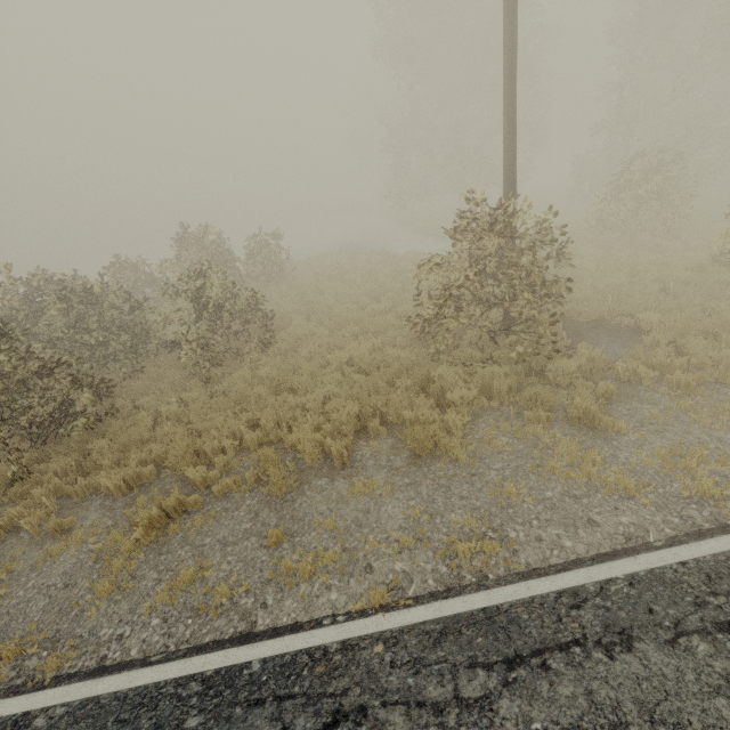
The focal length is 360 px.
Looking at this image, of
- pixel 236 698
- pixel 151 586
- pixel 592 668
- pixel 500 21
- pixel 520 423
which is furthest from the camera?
pixel 500 21

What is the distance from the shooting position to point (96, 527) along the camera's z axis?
6059mm

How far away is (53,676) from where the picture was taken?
13.4 feet

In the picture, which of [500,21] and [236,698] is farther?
[500,21]

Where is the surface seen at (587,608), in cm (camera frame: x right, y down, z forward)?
(225, 245, 368)

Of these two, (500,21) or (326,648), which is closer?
(326,648)

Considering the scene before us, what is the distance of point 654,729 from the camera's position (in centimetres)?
284

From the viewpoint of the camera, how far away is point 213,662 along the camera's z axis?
12.6 ft

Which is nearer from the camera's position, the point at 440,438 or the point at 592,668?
the point at 592,668

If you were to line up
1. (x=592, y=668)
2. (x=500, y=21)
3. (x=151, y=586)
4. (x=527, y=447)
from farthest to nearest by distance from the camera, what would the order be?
1. (x=500, y=21)
2. (x=527, y=447)
3. (x=151, y=586)
4. (x=592, y=668)

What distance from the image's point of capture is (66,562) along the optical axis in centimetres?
552

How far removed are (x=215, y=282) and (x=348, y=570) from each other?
8.01 metres

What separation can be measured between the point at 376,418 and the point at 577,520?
370cm

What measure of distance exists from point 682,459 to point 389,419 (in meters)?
4.58

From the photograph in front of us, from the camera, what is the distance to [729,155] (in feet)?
65.7

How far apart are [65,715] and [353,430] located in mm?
4945

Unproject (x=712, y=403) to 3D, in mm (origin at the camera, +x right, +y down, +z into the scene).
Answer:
(5888, 648, 6188)

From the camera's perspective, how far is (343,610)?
417 centimetres

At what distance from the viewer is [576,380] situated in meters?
7.06

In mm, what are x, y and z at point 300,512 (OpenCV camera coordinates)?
(-990, 2268, 5605)

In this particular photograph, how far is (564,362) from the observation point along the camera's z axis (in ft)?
24.3

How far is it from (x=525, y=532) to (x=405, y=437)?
2462mm

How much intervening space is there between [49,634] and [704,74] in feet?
100
